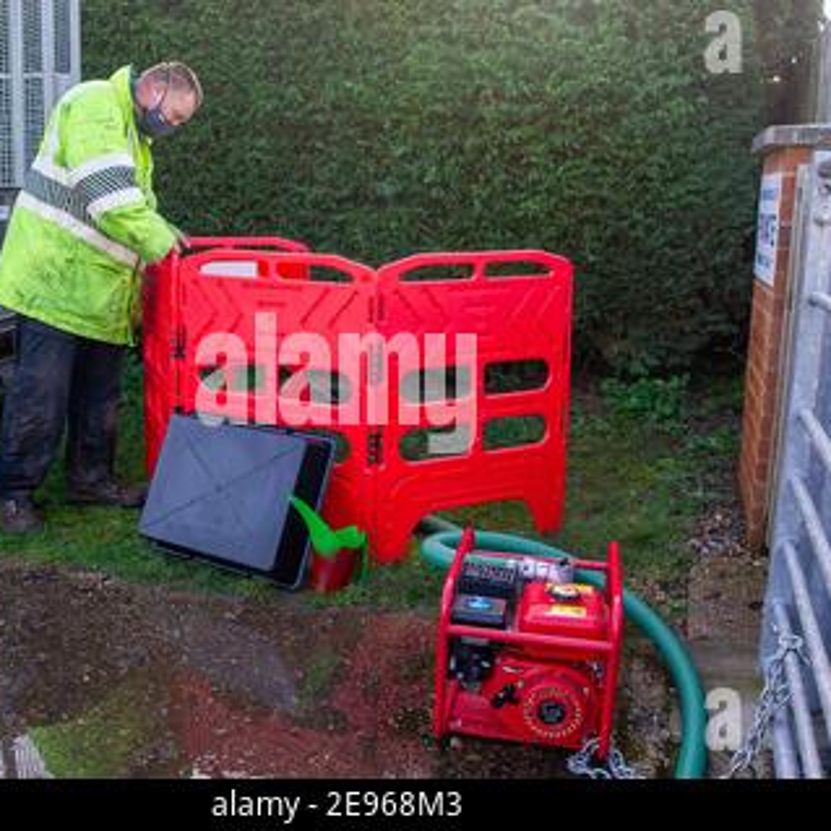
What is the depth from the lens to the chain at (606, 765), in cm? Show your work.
Edge pixels: (567, 769), (641, 772)
Physical size across the view: about 19.1 cm
Size in the image = sqrt((641 - 567)^2 + (772 - 769)^2) = 74 px
Focal length: about 1200 px
Depth = focal length * physical size / size in the image = 1200 * 19.1 / 74 = 309.7 cm
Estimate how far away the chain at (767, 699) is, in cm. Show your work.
Edge pixels: (794, 633), (738, 776)
Physical size across the view: about 38.8 cm
Size in the image = sqrt((794 - 738)^2 + (776 - 633)^2) = 154 px
Depth = focal length * physical size / size in the image = 1200 * 38.8 / 154 = 302.3 cm
